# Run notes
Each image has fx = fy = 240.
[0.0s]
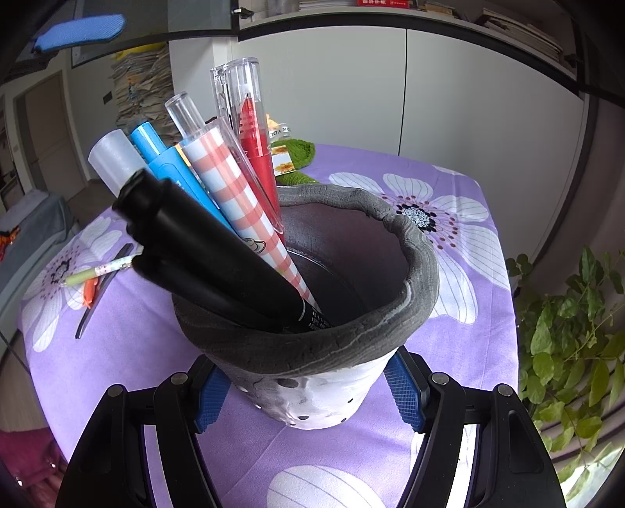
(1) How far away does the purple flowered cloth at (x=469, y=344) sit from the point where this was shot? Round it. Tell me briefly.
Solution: Estimated at 14 centimeters.
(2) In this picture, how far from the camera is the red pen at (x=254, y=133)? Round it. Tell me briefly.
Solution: Roughly 6 centimeters.
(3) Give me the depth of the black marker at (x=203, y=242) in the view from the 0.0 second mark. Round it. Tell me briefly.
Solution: Depth: 4 centimeters.
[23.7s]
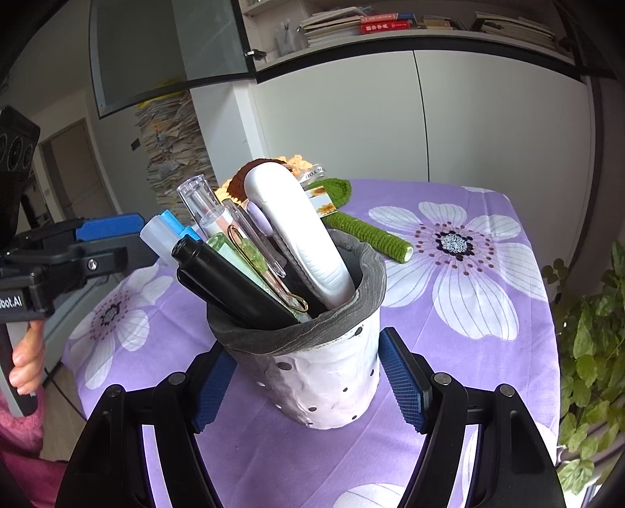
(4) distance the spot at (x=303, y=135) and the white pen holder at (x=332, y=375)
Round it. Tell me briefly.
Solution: About 74 centimeters apart.
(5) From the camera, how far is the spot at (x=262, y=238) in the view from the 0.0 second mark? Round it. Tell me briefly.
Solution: Roughly 6 centimeters from the viewpoint.
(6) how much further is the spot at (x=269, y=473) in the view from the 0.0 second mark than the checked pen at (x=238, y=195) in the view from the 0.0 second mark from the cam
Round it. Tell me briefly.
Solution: I'd say 3 centimeters.
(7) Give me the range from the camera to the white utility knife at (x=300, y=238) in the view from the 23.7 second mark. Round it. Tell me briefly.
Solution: Roughly 8 centimeters.
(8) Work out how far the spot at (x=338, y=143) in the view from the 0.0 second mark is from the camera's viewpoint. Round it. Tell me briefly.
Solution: 62 centimeters from the camera.
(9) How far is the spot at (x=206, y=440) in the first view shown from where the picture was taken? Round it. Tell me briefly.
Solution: 10 centimeters.
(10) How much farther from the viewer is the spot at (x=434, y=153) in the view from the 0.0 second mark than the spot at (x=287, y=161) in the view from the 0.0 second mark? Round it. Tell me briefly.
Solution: 23 centimeters, approximately.
